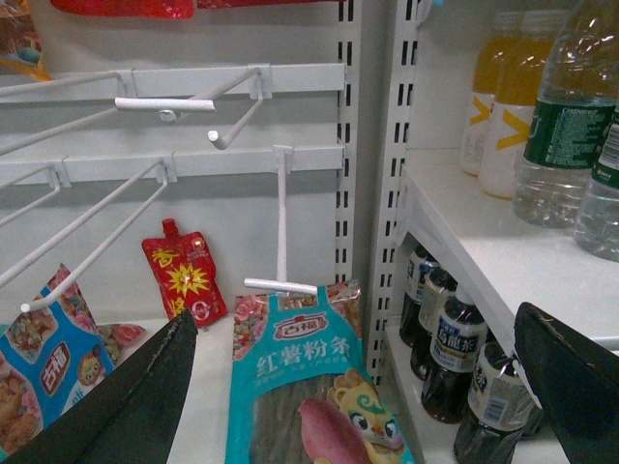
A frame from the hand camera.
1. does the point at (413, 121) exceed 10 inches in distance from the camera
yes
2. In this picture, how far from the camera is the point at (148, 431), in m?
It's roughly 0.076 meters from the lens.
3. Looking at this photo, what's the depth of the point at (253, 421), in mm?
Depth: 429 millimeters.
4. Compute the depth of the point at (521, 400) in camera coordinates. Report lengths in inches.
Looks like 14.9 inches.
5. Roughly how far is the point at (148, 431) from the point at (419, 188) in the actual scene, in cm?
Around 42.9 centimeters, point to point.
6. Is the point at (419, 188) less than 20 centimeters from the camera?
no
